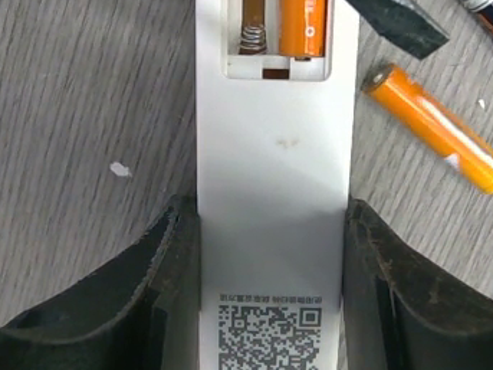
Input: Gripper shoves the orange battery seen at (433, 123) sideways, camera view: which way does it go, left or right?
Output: Right.
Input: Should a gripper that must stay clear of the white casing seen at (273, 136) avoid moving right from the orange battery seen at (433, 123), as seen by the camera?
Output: No.
